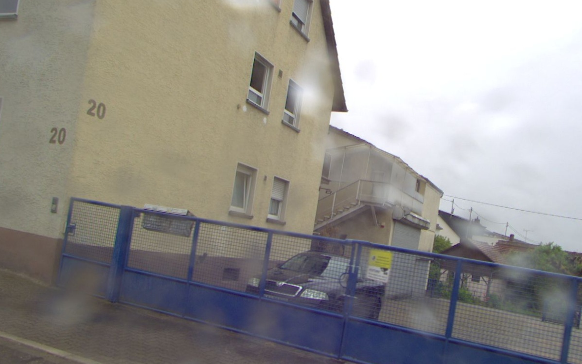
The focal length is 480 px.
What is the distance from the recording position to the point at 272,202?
15.2 metres

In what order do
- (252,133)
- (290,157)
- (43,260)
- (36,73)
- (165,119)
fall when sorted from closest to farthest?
(43,260), (36,73), (165,119), (252,133), (290,157)

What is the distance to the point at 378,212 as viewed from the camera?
2253cm

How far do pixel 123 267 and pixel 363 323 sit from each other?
225 inches

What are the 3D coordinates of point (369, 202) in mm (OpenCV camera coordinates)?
(3620, 895, 21621)

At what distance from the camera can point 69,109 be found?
29.0 ft

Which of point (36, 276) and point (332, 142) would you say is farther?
point (332, 142)

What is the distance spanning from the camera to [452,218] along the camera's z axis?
64.6 m

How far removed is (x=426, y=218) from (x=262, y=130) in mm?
17057

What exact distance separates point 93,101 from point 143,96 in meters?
1.15

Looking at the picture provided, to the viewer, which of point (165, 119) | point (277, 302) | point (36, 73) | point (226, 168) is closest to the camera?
point (277, 302)

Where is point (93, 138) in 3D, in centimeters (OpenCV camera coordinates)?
(-348, -71, 906)

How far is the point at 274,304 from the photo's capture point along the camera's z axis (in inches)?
260

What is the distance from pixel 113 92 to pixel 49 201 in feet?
7.17

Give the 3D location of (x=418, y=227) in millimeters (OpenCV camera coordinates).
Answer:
(6869, 2298, 25112)

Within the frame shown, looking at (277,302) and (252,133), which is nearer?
(277,302)

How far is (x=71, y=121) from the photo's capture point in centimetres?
881

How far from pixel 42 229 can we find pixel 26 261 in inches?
24.1

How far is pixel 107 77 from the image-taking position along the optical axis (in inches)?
364

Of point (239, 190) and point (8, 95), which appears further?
point (239, 190)

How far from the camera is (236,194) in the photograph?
13461 mm

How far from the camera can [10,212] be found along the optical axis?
9200 mm

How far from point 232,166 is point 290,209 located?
3.47 meters
